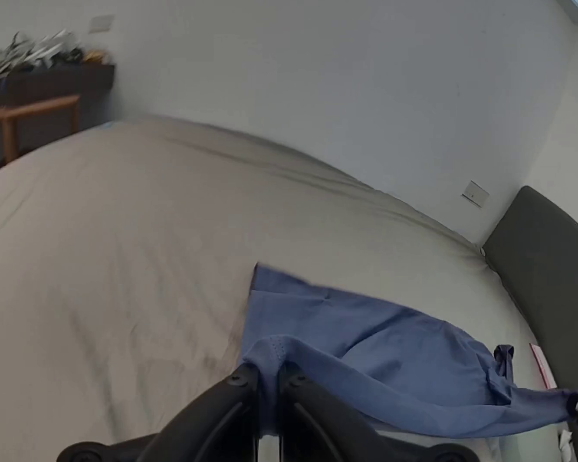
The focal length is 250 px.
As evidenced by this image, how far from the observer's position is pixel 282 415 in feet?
0.258

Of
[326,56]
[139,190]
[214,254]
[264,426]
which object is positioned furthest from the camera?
[326,56]

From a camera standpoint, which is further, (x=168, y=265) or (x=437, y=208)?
(x=437, y=208)

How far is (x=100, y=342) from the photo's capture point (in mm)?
199

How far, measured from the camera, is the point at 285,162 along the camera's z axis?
36.29 inches

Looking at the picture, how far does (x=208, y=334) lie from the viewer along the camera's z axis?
0.885 ft

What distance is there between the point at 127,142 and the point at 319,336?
0.785 metres

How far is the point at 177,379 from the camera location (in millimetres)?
209

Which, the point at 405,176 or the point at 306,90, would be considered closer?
the point at 306,90

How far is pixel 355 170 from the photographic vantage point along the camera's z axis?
1120 millimetres

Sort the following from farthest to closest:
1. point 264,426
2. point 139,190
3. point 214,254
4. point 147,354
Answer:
point 139,190
point 214,254
point 147,354
point 264,426

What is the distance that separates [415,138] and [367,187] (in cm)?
33.8

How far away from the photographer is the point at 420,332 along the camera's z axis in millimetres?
389

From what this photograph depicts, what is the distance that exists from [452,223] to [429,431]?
1.241 metres

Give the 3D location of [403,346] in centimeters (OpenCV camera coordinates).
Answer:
(19.2, 18.4, 34.8)

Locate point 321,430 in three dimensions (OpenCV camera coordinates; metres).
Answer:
(0.011, 0.059, 0.057)

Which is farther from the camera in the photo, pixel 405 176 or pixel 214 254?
pixel 405 176

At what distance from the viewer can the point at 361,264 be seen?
534mm

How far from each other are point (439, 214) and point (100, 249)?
1.410m

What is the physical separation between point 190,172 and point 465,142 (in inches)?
47.80

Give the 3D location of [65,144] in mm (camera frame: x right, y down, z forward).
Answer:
(-686, -300, 531)

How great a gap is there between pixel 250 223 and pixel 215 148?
44.8cm

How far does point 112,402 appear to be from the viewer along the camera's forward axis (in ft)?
0.512
